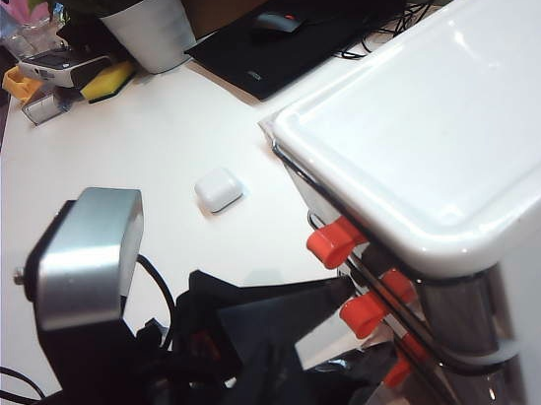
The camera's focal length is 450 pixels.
The plant pot less wide than 30 centimetres? yes
Identify whichever of the plant pot and the mouse lies farther from the camera. the plant pot
